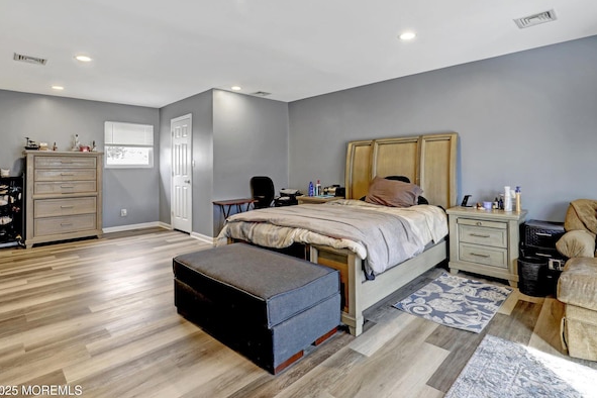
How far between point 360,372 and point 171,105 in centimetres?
584

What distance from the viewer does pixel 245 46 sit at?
10.8 ft

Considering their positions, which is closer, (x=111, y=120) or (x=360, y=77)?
(x=360, y=77)

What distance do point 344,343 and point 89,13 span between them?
10.6 feet

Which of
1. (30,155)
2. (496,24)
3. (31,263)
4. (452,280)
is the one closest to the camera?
(496,24)

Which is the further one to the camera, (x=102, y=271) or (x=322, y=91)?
(x=322, y=91)

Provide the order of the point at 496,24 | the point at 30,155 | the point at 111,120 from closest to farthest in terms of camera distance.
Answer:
the point at 496,24
the point at 30,155
the point at 111,120

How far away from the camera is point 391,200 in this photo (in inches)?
150

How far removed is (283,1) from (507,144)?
290 centimetres

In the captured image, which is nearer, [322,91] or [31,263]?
[31,263]

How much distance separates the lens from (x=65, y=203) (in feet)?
17.0

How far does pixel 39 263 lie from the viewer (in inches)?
160

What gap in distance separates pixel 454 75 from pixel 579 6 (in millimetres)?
1498

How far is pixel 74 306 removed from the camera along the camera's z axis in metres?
2.79

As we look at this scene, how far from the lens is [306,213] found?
3082 mm

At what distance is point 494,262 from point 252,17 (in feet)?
10.8

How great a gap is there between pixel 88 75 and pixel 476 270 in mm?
5350

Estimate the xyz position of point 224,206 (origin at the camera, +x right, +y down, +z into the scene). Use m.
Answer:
(-1.19, 0.12, 5.15)

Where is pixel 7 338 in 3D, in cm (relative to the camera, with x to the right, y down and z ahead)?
(-204, 98, 228)

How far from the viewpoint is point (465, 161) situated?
12.8 feet

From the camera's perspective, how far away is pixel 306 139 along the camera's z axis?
5780mm

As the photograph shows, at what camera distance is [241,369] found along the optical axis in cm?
191

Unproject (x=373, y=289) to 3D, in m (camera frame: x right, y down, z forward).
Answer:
(0.57, 0.69, 2.43)
